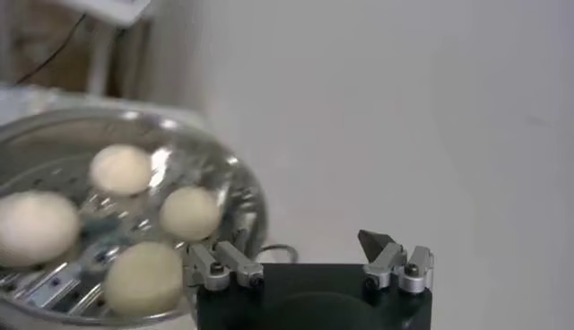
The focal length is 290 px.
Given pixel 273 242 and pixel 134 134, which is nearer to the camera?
pixel 134 134

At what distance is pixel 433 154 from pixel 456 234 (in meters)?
0.104

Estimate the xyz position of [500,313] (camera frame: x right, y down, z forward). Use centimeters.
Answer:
(23.5, 16.4, 32.4)

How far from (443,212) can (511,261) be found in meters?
0.085

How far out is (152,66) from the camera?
1.295 meters

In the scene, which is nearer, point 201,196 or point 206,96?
point 201,196

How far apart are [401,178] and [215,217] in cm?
26.5

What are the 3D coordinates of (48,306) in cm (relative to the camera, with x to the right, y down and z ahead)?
(-22.0, 12.7, 26.5)

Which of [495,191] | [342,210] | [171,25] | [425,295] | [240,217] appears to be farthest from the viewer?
[171,25]

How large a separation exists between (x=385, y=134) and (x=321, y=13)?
0.903 feet

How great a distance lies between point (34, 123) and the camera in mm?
322

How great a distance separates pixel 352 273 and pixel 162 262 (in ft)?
0.699

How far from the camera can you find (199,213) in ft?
1.211

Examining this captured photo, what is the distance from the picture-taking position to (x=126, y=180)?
0.379m

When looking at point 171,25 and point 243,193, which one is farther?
point 171,25

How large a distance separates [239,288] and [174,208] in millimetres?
253

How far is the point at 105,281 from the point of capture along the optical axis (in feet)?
0.950

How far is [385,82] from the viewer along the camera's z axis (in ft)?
1.451

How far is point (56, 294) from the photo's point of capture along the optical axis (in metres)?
0.274

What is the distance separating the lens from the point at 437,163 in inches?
14.99

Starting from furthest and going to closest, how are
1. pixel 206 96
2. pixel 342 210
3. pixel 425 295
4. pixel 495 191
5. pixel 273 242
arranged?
pixel 206 96, pixel 273 242, pixel 342 210, pixel 495 191, pixel 425 295

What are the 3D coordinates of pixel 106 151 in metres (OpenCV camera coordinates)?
(-0.245, -0.020, 0.388)

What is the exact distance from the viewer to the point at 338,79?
0.518m
